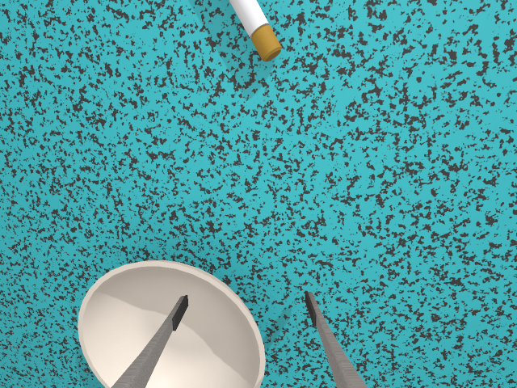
Determine the lateral and vertical displacement of the end effector required to align it with the bowl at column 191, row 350 in the gripper frame. Report lengths in cm.
left: 3.9 centimeters / down: 5.0 centimeters

How much further along its pointing direction must the tool tip go to reach the level of the bowl, in cm?
2.2 centimeters

Looking at this frame, should the TCP go left to align with the surface at column 65, row 238? Return a boolean.
true

The surface at column 65, row 238: does the gripper go up or down in its camera picture to point straight at it?
up

